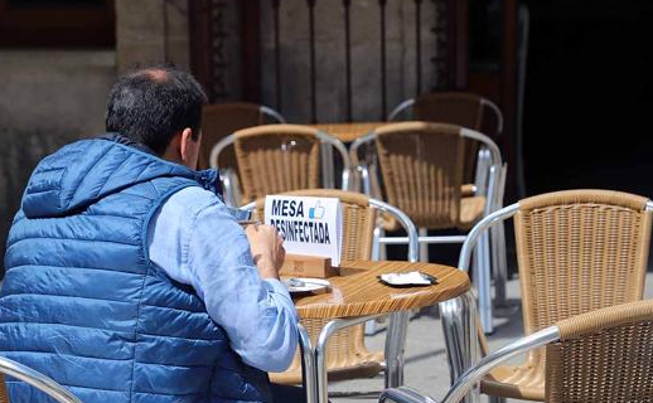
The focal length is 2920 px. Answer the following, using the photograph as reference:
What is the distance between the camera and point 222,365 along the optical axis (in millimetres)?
5454

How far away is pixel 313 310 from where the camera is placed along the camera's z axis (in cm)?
618

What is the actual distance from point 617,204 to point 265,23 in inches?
272

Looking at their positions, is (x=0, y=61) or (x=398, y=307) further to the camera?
(x=0, y=61)

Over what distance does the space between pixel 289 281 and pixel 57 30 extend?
828cm

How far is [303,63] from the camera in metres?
14.3

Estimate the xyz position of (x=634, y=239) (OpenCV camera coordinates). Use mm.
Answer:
(784, 98, 7433)

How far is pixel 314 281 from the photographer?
6724 millimetres

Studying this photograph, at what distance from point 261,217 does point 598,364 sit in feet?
10.8

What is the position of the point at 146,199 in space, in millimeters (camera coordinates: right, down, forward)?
(-332, -3, 5398)

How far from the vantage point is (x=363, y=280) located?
688cm

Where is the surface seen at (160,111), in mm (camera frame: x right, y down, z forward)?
(-323, -175, 5682)

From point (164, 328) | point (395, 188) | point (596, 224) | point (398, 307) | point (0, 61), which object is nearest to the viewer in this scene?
point (164, 328)

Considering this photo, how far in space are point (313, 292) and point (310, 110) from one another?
7872mm

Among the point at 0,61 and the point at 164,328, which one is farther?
the point at 0,61

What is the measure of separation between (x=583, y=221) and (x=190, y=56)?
6707 mm

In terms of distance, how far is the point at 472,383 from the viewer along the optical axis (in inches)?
213

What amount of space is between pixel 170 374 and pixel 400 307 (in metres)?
1.10

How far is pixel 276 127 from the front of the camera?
11.2 meters

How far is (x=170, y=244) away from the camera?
5.31 metres

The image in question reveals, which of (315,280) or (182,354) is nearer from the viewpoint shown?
(182,354)

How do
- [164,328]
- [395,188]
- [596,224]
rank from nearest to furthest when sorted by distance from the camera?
1. [164,328]
2. [596,224]
3. [395,188]

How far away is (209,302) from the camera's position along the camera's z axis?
209 inches
